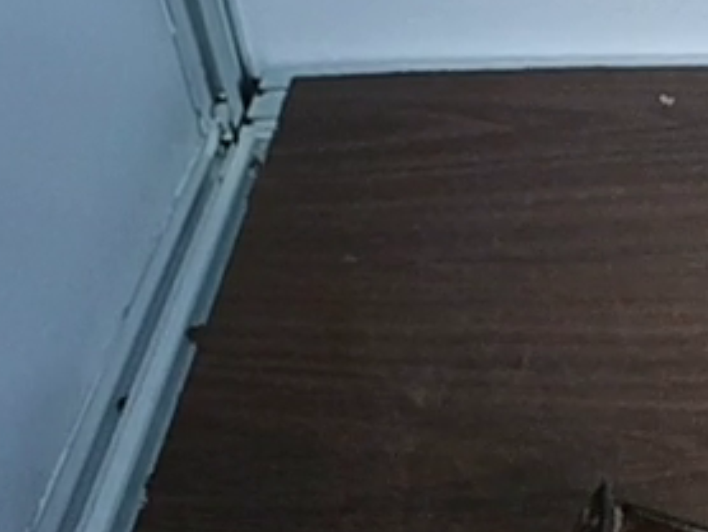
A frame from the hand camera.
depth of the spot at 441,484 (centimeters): 28
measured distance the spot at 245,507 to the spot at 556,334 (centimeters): 13
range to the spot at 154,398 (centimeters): 32
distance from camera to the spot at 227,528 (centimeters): 27
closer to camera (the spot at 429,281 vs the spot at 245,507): spot at 245,507
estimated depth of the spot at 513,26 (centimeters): 47
